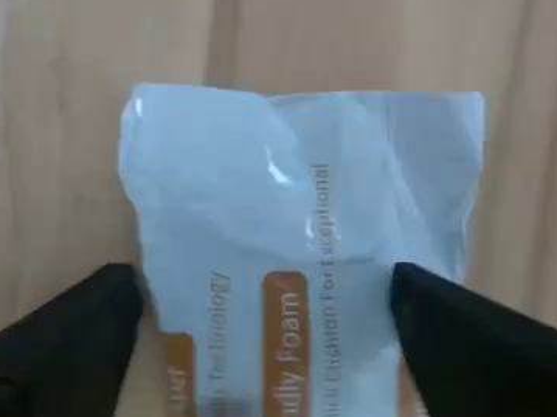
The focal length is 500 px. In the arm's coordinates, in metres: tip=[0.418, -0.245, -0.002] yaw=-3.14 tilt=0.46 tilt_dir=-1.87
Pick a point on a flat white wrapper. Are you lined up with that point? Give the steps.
Flat white wrapper: at (303, 275)
Where the gripper would land: (267, 289)
Offset right in the image ≈ 0.003 m
Offset up in the image ≈ 0.004 m
Image right, in the arm's axes = (cos(yaw), sin(yaw)) = (cos(-3.14), sin(-3.14)) = (-1.000, -0.002)
Image up, in the arm's axes = (-sin(yaw), cos(yaw)) = (0.002, -1.000)
Move = offset right × image right + offset up × image up = 0.003 × (-1.000, -0.002) + 0.004 × (0.002, -1.000) = (-0.003, -0.004) m
Target = tip + move = (0.418, -0.245) + (-0.003, -0.004) = (0.415, -0.249) m
Length of the move = √((-0.003)² + (-0.004)²) = 0.005 m
Lined up (within 0.02 m)? 0.005 < 0.02, so yes
